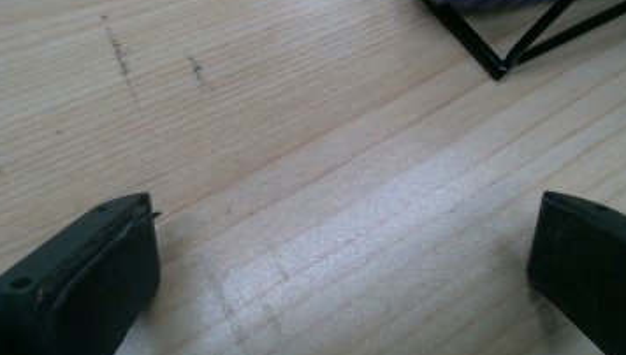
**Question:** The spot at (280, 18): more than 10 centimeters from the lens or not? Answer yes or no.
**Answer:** Yes.

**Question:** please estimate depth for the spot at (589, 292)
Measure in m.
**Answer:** Approximately 0.068 meters.

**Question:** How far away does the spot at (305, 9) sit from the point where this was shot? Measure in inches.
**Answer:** Approximately 5.3 inches.

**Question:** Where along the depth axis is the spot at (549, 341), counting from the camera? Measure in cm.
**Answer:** Approximately 9.3 centimeters.

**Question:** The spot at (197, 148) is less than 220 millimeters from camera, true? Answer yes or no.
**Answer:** Yes.

